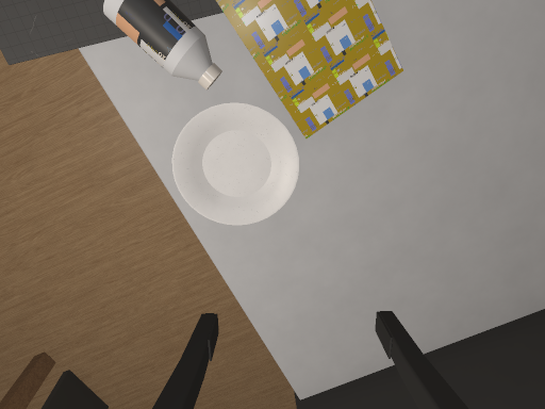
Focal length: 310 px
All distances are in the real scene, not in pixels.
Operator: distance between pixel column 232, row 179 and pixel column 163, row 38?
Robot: about 19.7cm
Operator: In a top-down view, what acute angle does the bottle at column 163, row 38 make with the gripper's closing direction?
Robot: about 45°
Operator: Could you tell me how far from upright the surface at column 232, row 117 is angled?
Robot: about 60°
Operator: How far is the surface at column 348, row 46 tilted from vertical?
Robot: about 90°
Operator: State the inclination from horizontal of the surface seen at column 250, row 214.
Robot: about 31°
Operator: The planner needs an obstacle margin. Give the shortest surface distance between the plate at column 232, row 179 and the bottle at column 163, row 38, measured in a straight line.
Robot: about 2.1cm
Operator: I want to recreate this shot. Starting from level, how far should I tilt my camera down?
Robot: about 66°
